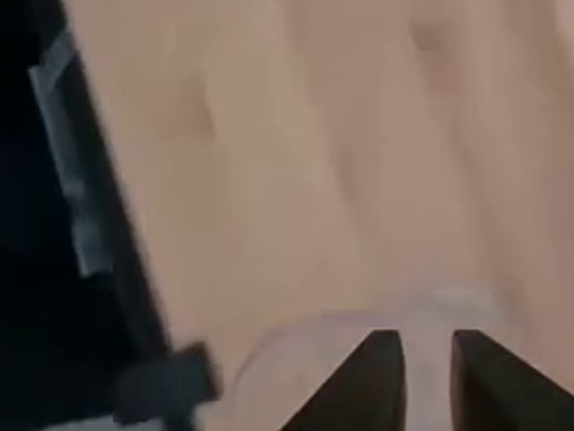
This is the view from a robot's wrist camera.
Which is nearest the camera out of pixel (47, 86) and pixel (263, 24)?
Pixel (263, 24).
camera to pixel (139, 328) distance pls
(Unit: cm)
34.1 cm.
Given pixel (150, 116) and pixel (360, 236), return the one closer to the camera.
Pixel (360, 236).
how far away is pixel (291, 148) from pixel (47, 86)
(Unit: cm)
13.4 cm.
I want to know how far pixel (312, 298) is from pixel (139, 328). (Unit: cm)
8.9 cm.
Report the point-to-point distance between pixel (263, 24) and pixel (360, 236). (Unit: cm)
9.2 cm.
